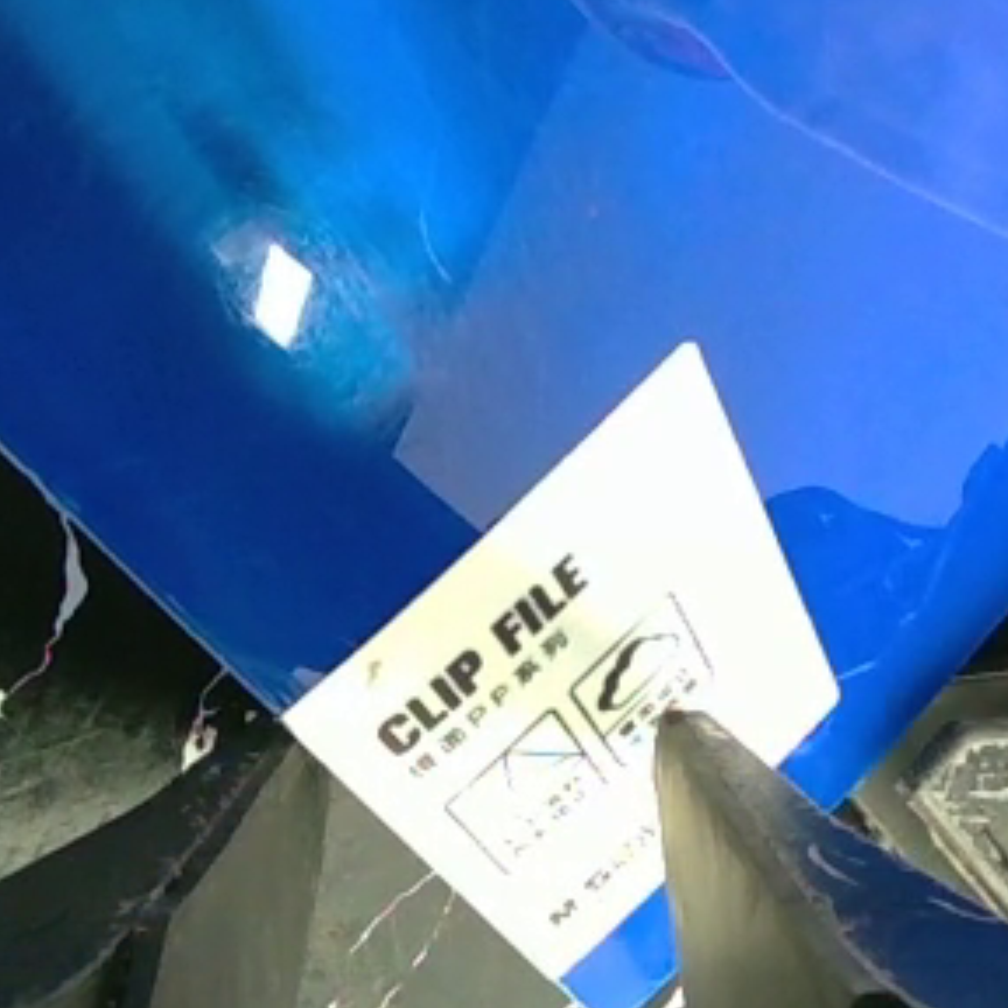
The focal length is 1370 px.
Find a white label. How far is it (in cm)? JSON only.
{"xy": [561, 663], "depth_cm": 14.6}
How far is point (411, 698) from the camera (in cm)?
13.6
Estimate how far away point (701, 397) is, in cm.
15.0
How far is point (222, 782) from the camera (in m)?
0.116
